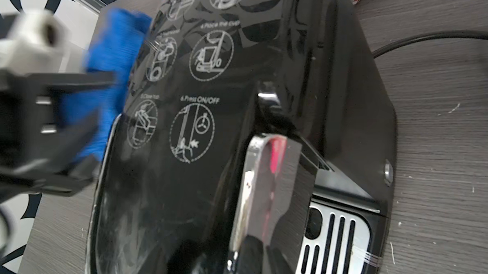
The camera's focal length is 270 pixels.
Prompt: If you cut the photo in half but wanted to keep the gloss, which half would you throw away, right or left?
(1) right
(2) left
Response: (1)

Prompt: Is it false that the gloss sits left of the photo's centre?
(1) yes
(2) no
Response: (2)

